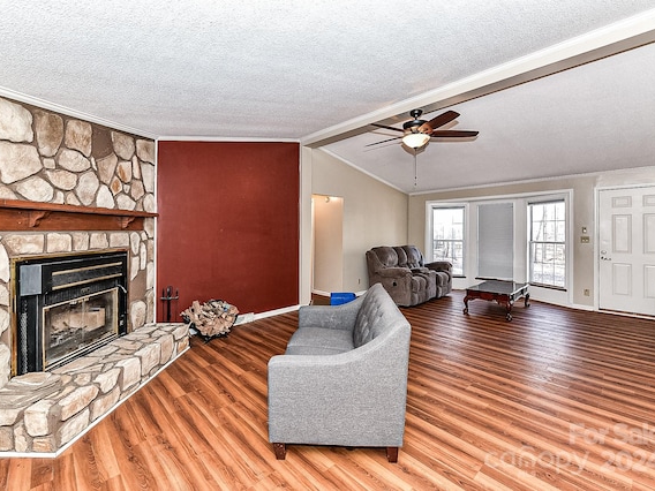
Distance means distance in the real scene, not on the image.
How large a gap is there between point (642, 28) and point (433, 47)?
1262mm

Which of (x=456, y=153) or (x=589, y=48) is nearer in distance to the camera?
(x=589, y=48)

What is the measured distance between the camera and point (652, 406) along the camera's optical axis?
256 centimetres

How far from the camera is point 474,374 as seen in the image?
310cm

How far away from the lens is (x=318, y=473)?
1.82m

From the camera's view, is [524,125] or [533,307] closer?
[524,125]

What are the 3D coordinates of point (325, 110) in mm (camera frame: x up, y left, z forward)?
(1462, 21, 3643)

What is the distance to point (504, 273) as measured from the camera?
6867 millimetres

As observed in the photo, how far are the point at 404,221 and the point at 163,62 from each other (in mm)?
6538

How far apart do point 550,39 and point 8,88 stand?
12.8 ft

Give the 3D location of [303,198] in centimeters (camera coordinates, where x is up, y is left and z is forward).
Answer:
(72, 37, 521)

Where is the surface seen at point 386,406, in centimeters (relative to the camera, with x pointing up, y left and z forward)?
(-87, -32, 183)

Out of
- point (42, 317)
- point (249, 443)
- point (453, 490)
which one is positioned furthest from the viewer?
point (42, 317)

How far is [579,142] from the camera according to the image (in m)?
4.52

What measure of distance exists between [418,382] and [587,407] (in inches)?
47.3

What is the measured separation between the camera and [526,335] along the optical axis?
4.26m

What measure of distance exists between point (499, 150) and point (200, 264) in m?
4.63

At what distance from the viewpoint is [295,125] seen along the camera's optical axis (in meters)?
4.17

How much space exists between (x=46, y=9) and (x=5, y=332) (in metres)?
2.09

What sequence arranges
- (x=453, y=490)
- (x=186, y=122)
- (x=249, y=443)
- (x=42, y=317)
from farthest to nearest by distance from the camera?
(x=186, y=122), (x=42, y=317), (x=249, y=443), (x=453, y=490)

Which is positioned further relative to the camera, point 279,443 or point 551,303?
point 551,303

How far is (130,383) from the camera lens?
2.63m

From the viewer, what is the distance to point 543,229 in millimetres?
6374
